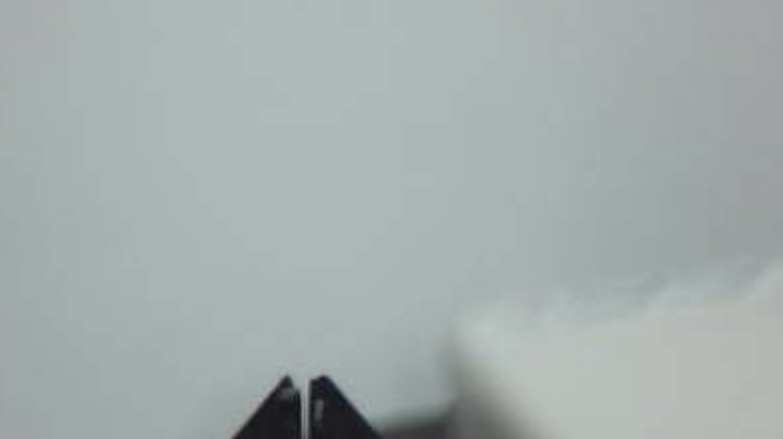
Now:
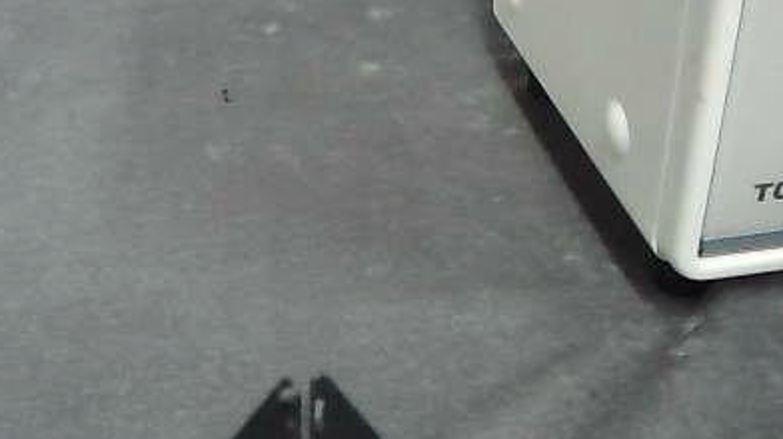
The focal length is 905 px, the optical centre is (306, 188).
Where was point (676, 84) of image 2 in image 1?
out of view
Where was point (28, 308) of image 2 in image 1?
out of view
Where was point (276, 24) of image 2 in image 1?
out of view
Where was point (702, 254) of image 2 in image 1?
out of view
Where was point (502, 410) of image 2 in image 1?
out of view
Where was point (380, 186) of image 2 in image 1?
out of view
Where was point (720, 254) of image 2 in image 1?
out of view
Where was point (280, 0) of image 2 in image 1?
out of view
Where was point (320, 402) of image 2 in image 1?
on the gripper
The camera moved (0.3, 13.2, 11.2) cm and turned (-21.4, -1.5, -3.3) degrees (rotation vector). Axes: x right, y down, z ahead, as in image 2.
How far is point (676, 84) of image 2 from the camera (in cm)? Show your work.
In image 1: out of view, so can't triangulate
Estimated depth ≈ 24.8 cm
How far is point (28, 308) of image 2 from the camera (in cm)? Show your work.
In image 1: out of view, so can't triangulate
Estimated depth ≈ 33.4 cm
